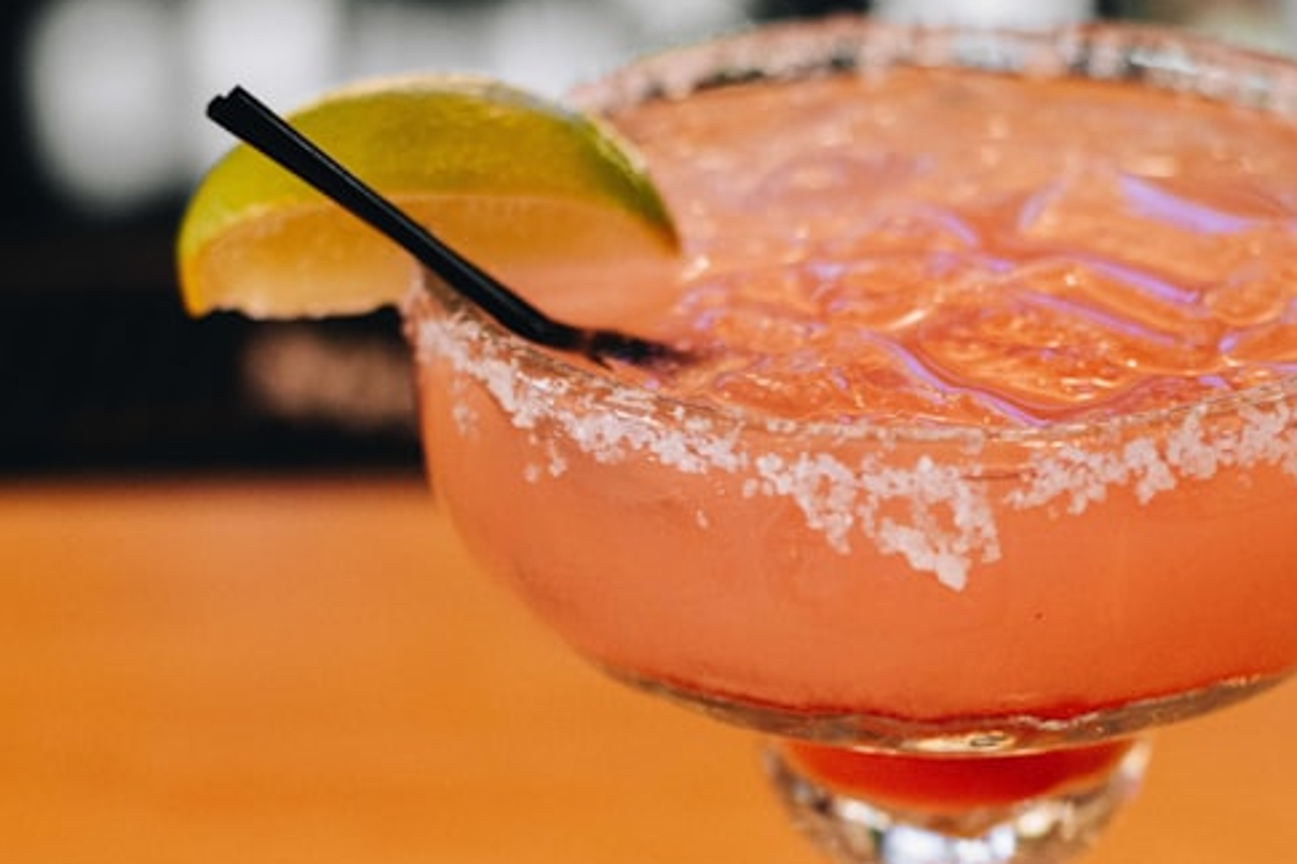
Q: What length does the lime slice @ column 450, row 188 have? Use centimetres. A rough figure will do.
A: My estimate is 5 centimetres.
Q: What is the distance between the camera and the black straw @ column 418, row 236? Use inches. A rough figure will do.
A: The depth is 18 inches.
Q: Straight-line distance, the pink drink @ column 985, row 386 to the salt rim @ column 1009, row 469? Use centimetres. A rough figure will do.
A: I get 2 centimetres.
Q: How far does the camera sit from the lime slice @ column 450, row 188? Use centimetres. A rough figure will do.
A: 47 centimetres, roughly.
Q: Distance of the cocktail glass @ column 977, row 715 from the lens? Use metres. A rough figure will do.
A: The depth is 0.46 metres.
